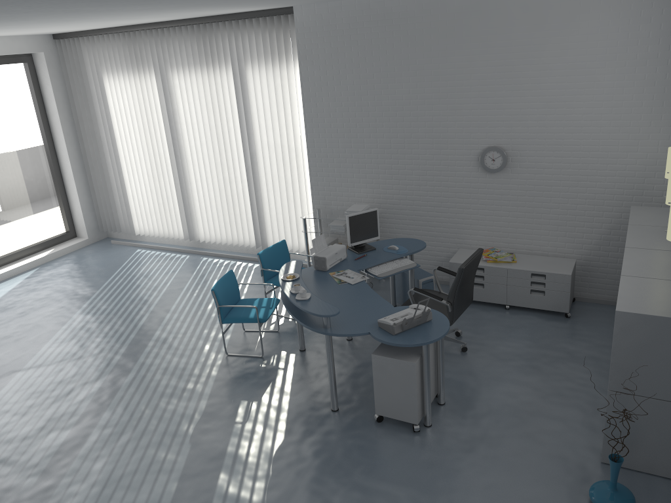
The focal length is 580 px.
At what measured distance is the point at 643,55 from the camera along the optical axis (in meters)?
5.19

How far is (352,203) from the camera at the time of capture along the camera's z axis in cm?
709

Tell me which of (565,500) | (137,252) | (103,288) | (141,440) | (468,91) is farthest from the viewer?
(137,252)

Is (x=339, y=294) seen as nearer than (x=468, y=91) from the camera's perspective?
Yes

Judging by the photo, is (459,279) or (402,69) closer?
(459,279)

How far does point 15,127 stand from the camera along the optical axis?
27.8 ft

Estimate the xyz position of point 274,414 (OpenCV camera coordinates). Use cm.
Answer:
(-50, 133, 473)

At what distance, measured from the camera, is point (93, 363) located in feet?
18.9

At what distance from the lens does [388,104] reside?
644cm

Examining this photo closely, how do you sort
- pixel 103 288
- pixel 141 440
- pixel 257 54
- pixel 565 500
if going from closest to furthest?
pixel 565 500
pixel 141 440
pixel 257 54
pixel 103 288

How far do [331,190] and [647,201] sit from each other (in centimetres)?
344

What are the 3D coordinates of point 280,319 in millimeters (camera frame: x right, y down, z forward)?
(-598, 741, 6347)

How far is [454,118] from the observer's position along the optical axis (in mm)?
6160

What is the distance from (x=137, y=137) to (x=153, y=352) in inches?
152

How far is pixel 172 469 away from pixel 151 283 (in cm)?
379

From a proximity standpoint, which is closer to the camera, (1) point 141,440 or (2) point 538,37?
(1) point 141,440

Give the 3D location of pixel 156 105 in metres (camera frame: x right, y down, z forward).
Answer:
(-2.48, -2.03, 8.06)

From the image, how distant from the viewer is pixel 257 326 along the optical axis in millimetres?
6228

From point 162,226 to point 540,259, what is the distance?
550cm

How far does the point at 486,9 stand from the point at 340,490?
15.0 feet

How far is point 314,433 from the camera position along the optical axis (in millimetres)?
4471

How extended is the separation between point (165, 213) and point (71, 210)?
182 centimetres

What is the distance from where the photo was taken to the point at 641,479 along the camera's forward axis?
377cm
